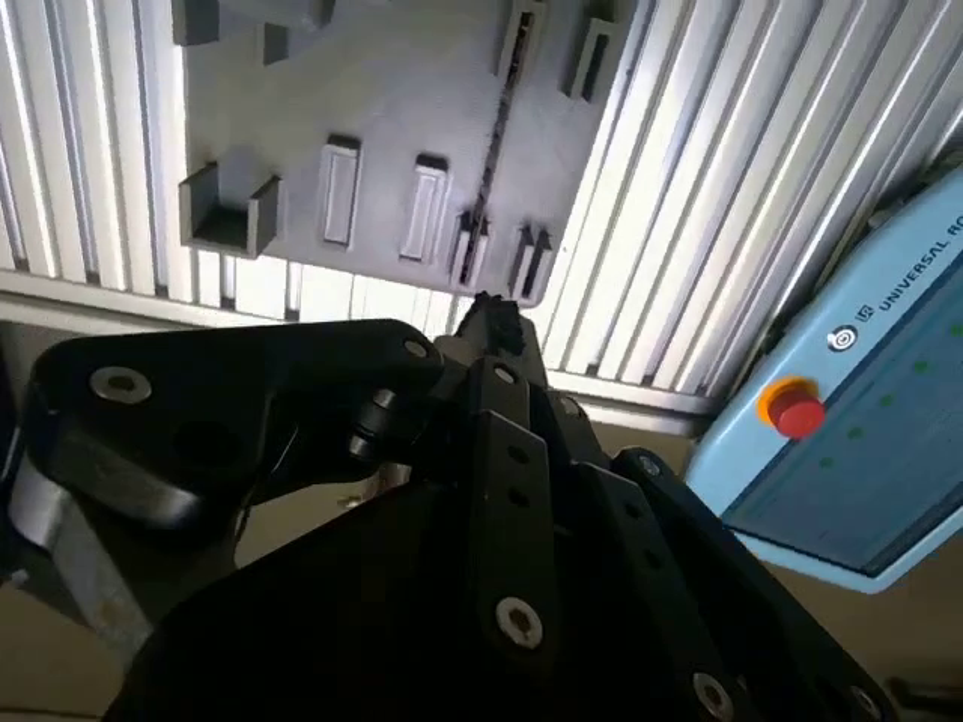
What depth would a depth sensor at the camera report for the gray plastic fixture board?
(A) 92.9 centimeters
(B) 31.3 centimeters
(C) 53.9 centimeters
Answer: B
